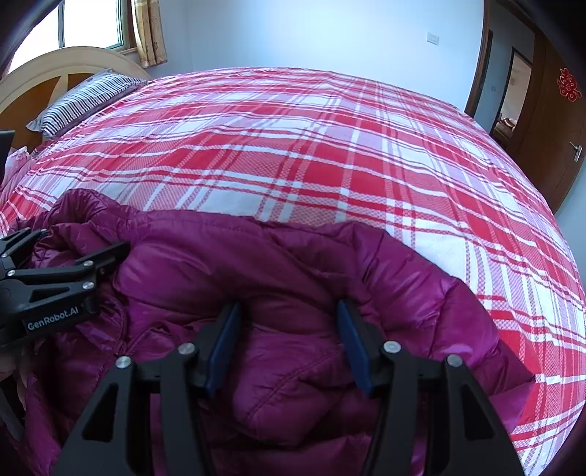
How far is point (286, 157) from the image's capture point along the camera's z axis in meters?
0.203

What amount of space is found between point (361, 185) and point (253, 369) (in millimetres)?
162

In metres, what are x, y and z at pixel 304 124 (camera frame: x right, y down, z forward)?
(0.024, -0.166, 0.262)

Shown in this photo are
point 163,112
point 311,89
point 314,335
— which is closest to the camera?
point 314,335

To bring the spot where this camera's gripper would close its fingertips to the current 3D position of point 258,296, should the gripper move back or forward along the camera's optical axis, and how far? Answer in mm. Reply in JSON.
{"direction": "back", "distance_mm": 22}

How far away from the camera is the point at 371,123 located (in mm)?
287

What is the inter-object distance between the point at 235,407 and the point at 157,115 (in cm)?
48.8

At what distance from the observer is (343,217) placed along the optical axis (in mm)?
155

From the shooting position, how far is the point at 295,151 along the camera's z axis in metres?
0.212

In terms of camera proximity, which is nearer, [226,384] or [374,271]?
[226,384]

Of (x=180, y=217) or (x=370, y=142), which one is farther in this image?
(x=370, y=142)

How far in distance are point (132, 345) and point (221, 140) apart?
22.9cm

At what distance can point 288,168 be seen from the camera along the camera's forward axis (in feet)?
0.624

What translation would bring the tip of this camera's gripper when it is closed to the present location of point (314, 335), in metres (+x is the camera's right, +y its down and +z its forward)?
(0.012, 0.004, -0.030)

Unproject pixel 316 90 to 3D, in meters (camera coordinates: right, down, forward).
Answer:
(0.068, -0.365, 0.416)

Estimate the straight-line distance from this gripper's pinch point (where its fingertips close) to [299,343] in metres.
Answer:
0.035

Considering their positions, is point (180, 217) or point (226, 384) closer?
point (226, 384)

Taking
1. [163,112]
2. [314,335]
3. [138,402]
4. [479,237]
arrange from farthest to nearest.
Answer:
1. [163,112]
2. [479,237]
3. [314,335]
4. [138,402]

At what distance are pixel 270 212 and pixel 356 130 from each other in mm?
200

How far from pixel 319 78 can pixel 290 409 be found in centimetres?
77.5

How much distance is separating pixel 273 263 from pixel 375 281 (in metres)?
0.055

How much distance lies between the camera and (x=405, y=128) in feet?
0.968

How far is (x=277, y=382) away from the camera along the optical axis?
0.257 feet

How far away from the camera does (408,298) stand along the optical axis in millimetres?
103

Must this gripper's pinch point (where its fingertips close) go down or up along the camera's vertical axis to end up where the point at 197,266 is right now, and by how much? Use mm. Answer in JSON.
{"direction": "up", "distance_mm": 28}

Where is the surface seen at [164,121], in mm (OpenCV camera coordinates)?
(-216, -228, 306)

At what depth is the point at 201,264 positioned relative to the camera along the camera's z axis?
0.108 meters
